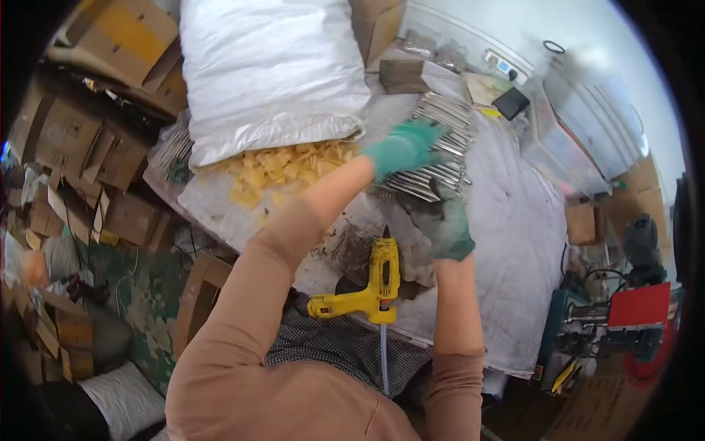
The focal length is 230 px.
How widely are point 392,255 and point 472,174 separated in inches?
12.98

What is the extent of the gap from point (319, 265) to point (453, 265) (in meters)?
0.250

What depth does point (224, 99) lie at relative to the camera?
36.3cm

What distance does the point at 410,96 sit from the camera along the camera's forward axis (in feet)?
1.762

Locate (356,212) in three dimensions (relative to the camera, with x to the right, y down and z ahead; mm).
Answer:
(25, -35, 466)

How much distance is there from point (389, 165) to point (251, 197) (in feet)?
1.002

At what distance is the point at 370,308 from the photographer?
38.1 centimetres

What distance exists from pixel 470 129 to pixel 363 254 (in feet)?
1.575

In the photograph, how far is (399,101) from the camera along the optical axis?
531 mm

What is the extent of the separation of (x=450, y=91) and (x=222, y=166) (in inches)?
26.93

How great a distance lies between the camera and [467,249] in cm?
28.2

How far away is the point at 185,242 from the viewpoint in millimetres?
760

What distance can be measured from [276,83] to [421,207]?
358mm

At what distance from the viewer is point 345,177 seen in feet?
0.977

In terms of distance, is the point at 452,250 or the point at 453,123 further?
the point at 453,123

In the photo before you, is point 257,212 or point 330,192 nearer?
point 330,192

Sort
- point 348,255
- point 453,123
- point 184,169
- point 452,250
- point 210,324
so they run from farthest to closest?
point 453,123, point 184,169, point 348,255, point 452,250, point 210,324

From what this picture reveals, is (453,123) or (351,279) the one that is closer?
(351,279)

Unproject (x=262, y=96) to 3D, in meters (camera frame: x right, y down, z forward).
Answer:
(-0.165, -0.265, 0.378)

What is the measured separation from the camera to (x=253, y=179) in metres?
0.458

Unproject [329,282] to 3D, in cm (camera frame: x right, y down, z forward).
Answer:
(-2.9, 10.2, 43.2)

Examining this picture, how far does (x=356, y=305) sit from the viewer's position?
1.265 feet

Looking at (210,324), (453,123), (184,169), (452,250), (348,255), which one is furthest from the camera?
(453,123)
